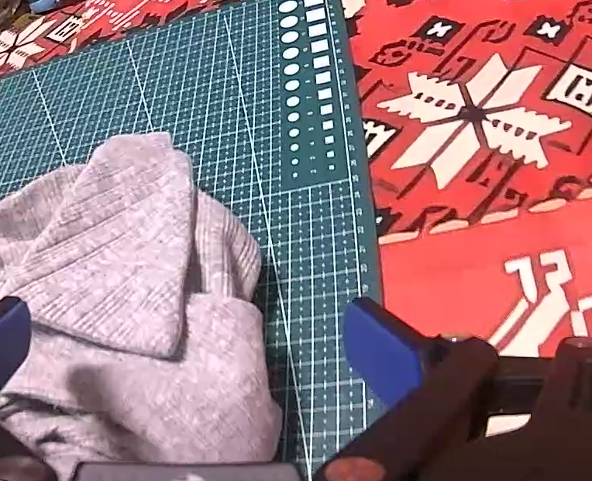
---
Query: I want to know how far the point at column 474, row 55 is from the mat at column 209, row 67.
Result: 17.0 centimeters
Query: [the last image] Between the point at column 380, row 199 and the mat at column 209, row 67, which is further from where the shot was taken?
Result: The mat at column 209, row 67
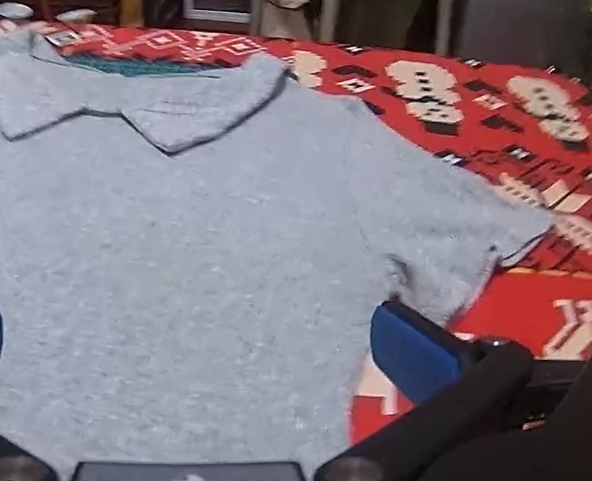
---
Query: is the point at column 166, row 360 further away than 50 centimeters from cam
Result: No
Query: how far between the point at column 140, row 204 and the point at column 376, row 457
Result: 28.9 centimeters
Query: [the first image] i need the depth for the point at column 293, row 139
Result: 30.3 centimeters
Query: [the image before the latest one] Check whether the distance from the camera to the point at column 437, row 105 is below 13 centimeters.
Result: No
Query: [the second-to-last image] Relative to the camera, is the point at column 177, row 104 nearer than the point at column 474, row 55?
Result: No
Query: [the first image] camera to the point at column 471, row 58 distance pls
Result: 30.2 centimeters
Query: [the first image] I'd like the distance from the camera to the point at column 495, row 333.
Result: 21.6 centimeters
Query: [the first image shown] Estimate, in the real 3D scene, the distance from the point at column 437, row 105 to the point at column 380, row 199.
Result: 6.5 centimeters
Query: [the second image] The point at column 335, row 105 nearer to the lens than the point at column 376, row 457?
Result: No
